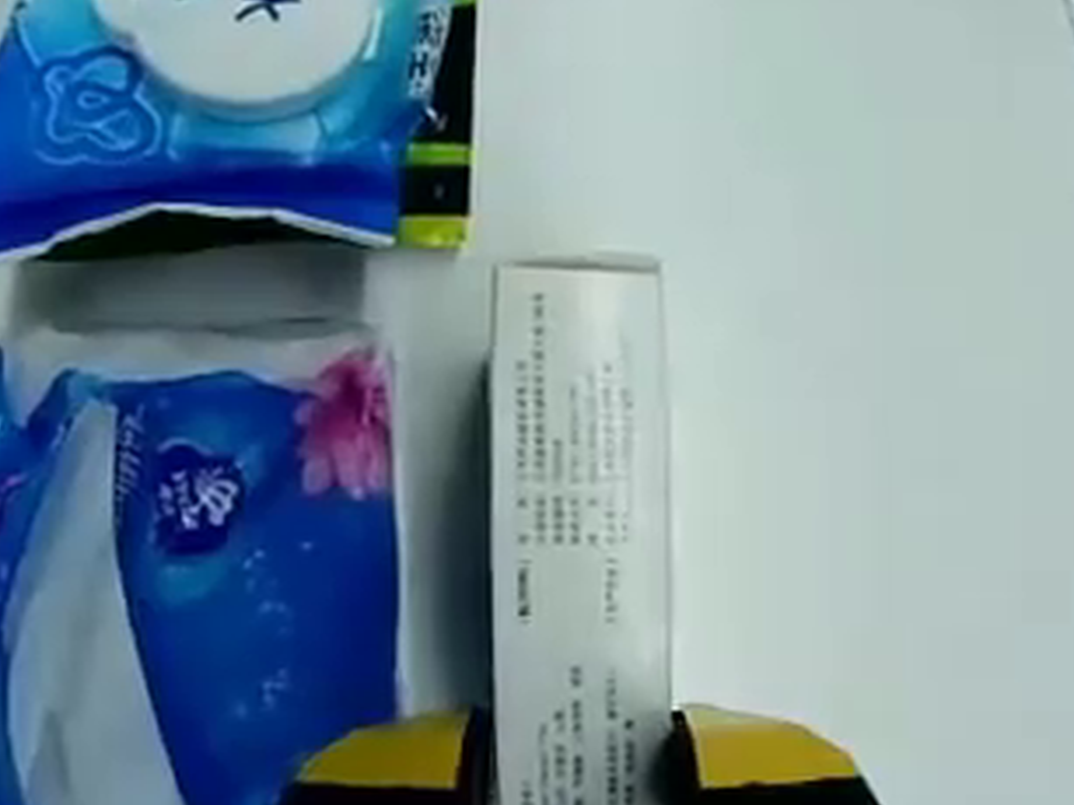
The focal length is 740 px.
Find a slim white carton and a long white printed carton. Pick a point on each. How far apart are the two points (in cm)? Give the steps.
Slim white carton: at (578, 617), depth ≈ 10.8 cm
Long white printed carton: at (578, 544), depth ≈ 11.0 cm
Difference across the image ≈ 1.1 cm
Depth difference = 11.0 - 10.8 = 0.2 cm
Total distance = sqrt(difference across the image^2 + depth difference^2) = sqrt(1.1^2 + 0.2^2) = 1.1 cm
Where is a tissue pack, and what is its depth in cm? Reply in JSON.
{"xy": [173, 617], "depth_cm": 9.7}
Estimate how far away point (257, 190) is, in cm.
12.6
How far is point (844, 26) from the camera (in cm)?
21.0
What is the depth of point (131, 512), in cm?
10.0
